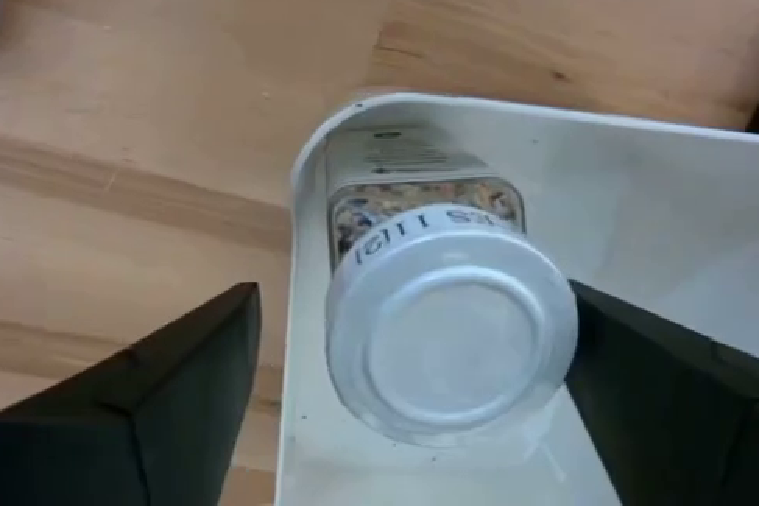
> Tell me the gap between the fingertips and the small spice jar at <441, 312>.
The small spice jar at <441, 312> lies roughly 2.4 cm from the fingertips.
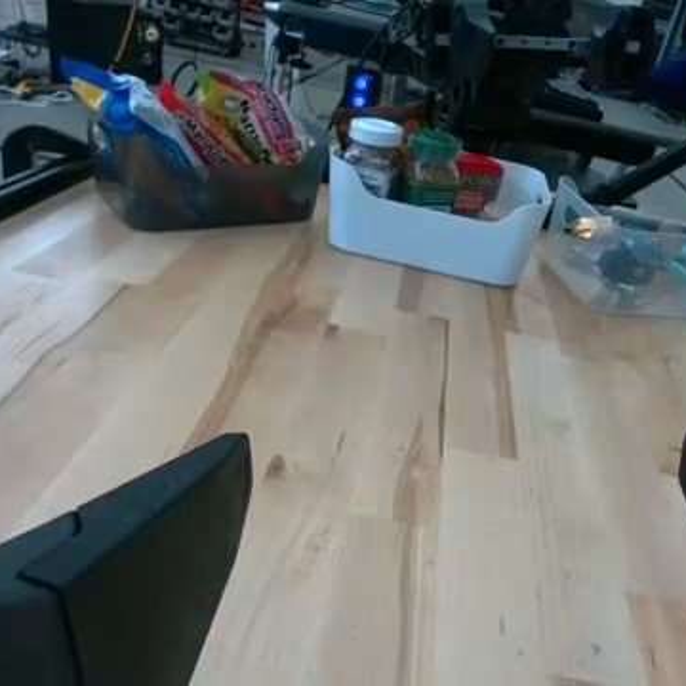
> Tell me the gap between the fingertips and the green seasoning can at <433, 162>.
The green seasoning can at <433, 162> lies roughly 44.4 cm from the fingertips.
